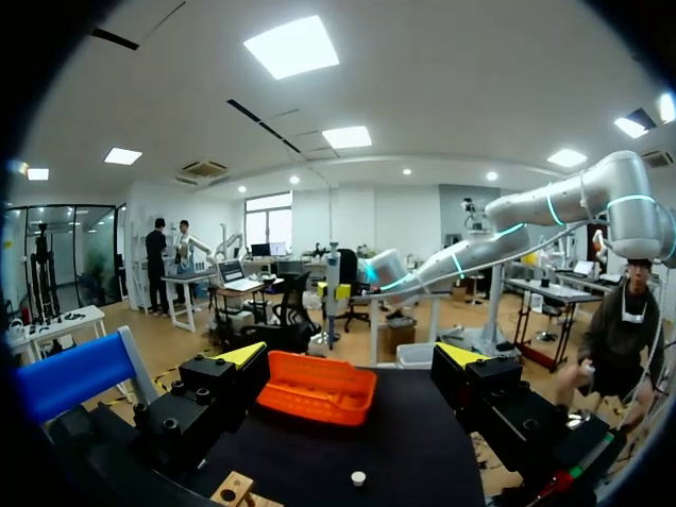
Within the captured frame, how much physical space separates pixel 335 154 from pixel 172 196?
3.610 meters

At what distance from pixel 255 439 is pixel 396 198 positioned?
524.2 cm

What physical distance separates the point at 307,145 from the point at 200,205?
337.7cm

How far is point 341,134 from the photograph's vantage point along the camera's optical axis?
9.066 feet

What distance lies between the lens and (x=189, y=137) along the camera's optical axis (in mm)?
2211

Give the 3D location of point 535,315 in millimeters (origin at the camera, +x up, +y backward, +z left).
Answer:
(-990, -2580, -3270)

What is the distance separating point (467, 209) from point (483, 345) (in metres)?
1.373

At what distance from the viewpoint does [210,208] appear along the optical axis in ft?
16.831

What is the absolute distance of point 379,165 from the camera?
3844 millimetres

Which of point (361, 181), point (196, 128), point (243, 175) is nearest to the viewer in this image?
point (196, 128)

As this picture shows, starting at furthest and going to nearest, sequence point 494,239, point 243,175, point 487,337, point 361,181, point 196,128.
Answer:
point 361,181 > point 243,175 > point 196,128 > point 487,337 > point 494,239

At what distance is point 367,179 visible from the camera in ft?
15.689

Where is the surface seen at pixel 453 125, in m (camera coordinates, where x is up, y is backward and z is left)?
(1.674, -2.298, -1.454)

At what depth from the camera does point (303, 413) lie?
1.316 feet

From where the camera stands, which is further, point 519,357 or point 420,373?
point 519,357

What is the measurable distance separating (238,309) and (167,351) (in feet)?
3.644

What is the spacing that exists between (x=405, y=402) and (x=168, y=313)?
13.787ft

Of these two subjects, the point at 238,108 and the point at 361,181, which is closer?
the point at 238,108

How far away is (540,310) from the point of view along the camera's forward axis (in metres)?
2.654

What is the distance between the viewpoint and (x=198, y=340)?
2278 mm

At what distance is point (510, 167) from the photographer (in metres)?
3.017

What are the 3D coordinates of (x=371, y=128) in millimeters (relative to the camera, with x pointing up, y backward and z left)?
(1671, -2644, -422)
